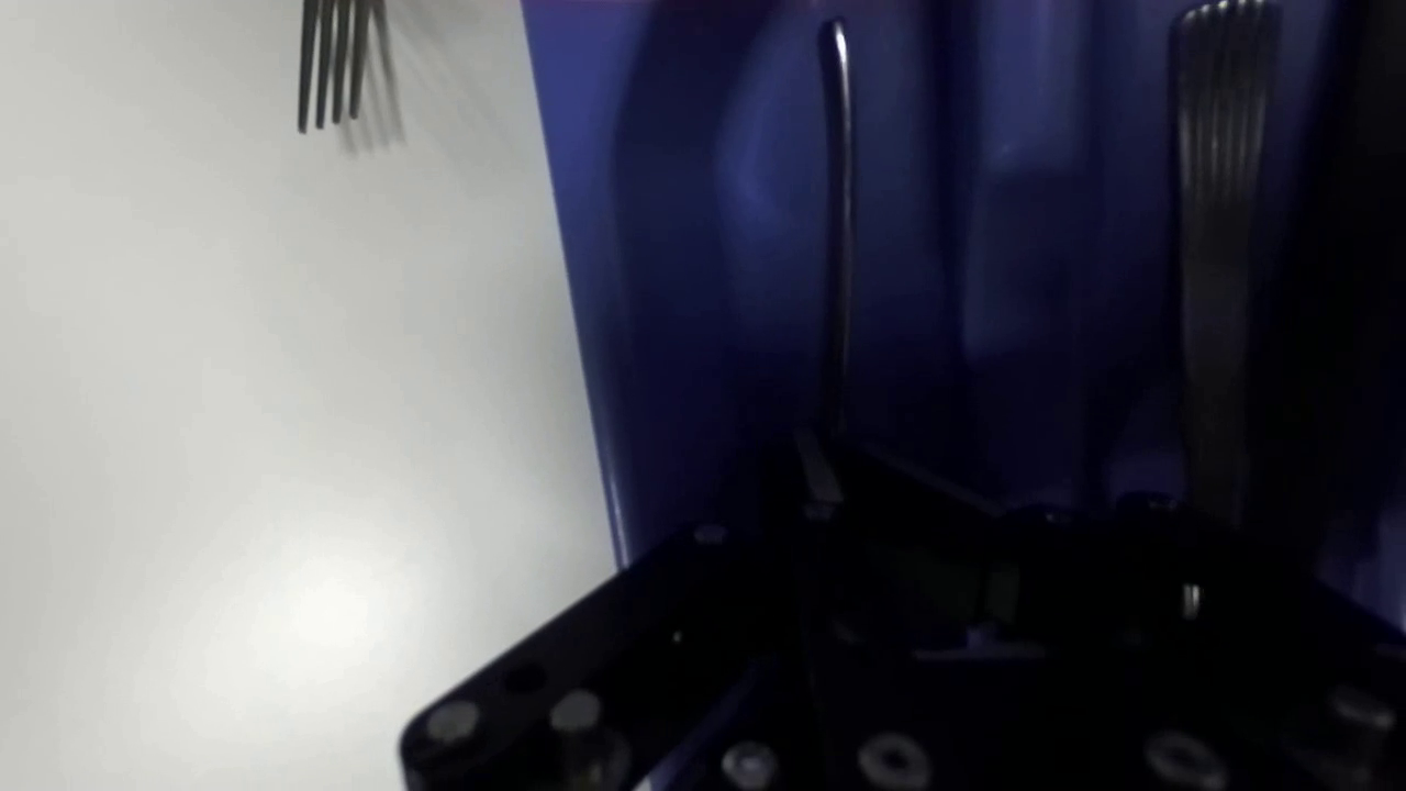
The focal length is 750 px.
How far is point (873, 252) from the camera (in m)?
0.159
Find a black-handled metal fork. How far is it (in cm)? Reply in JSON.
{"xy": [338, 36], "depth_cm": 17.8}
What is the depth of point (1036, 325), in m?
0.152
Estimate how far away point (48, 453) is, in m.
0.280
